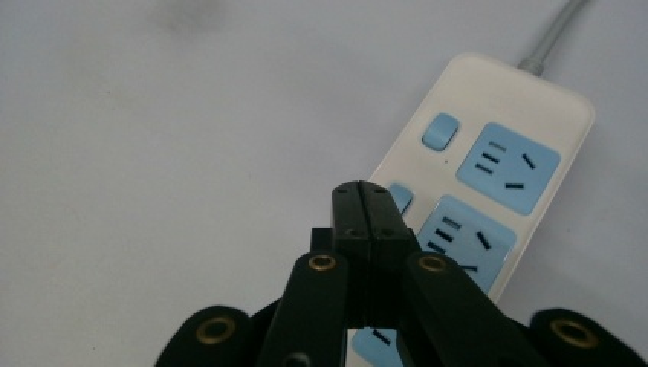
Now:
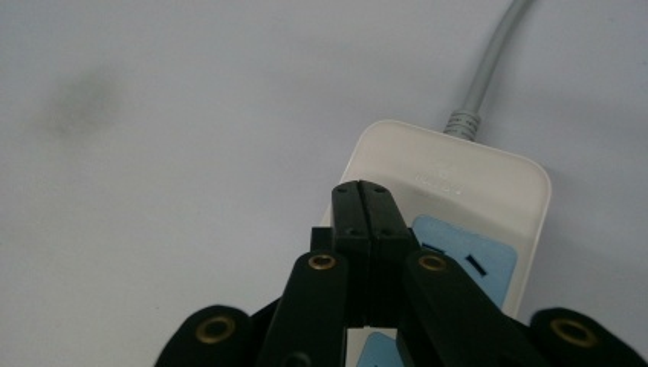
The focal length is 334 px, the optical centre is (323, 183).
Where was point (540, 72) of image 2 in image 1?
[596, 46]
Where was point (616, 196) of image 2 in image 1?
[638, 147]
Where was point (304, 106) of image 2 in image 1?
[393, 41]
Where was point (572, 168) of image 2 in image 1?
[607, 122]
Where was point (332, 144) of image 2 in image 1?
[413, 74]
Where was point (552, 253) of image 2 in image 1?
[578, 179]
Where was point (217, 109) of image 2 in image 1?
[316, 31]
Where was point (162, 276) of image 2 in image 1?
[255, 152]
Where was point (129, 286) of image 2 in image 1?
[225, 156]
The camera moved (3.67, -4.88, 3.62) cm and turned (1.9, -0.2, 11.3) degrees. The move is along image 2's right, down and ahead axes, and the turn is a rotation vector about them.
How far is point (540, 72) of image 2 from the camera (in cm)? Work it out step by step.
Same point in image 1: (596, 46)
Lens distortion: small
With the camera's turn undone = (596, 46) rotated by (-1.9, 0.2, -11.3) degrees = (563, 8)
Shift in y = 8 - 72 = -64 px
Pixels from centre = 8 - 183 = -175 px
Depth = (focal length * move down - pixels from centre * move ahead) / shift = (334 * (-4.88) - (-175) * 3.62) / (-64) = (-1629.92 - (-633.5)) / (-64) = -996.42 / (-64) = 15.6 cm
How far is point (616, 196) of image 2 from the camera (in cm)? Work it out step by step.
Same point in image 1: (638, 147)
Lens distortion: small
With the camera's turn undone = (638, 147) rotated by (-1.9, 0.2, -11.3) degrees = (626, 97)
Shift in y = 97 - 196 = -99 px
Pixels from centre = 97 - 183 = -86 px
Depth = (focal length * move down - pixels from centre * move ahead) / shift = (334 * (-4.88) - (-86) * 3.62) / (-99) = (-1629.92 - (-311.32)) / (-99) = -1318.6 / (-99) = 13.3 cm
